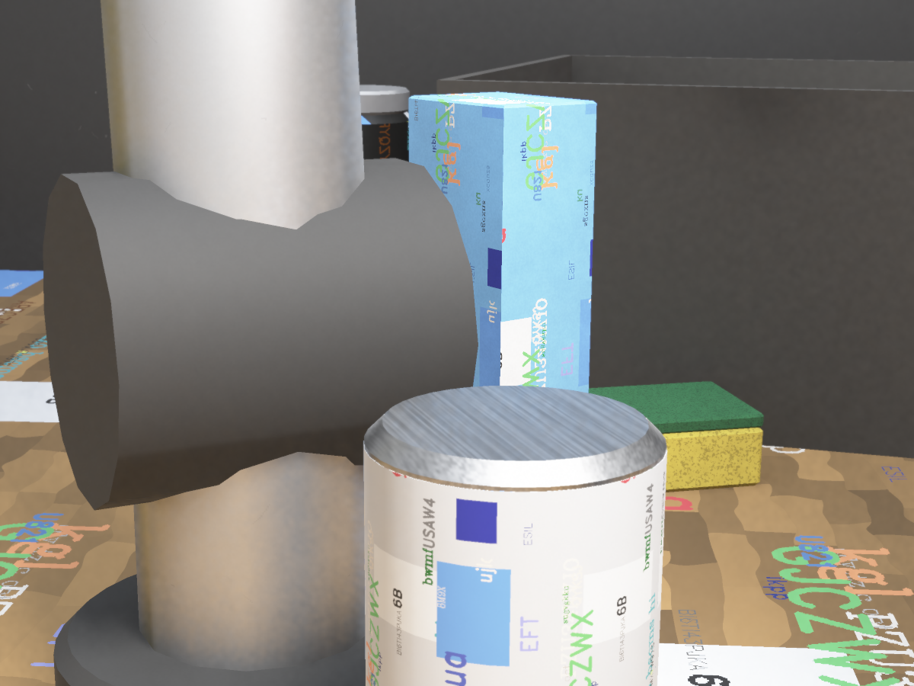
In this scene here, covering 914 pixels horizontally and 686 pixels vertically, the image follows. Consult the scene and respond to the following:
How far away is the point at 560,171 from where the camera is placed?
0.476m

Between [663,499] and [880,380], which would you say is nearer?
[663,499]

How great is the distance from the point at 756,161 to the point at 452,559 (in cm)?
43.1

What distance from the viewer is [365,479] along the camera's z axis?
12.55 inches

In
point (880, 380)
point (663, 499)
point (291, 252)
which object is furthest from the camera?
point (880, 380)

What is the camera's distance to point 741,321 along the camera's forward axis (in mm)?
704

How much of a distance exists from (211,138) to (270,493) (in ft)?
0.305

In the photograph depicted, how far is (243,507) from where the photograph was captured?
0.387 metres

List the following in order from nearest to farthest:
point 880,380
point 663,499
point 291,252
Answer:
1. point 663,499
2. point 291,252
3. point 880,380

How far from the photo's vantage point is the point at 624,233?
71.0 cm

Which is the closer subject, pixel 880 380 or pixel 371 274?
pixel 371 274

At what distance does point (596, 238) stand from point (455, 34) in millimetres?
551

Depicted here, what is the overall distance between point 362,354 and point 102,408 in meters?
0.066

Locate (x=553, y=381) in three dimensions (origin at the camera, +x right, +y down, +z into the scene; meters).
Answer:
(0.032, 0.013, 0.491)

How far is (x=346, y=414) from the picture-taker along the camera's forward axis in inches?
15.11

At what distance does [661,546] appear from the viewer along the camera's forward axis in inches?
12.62

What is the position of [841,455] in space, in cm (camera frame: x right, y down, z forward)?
(18.2, 5.3, 70.0)

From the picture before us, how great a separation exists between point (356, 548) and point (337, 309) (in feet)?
0.240

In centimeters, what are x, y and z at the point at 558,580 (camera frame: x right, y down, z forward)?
(2.0, 4.8, 29.8)

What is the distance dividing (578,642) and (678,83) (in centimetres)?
72.2

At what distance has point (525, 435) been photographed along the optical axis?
31.2cm

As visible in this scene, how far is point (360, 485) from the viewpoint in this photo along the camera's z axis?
1.337 ft

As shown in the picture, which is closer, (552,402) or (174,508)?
(552,402)
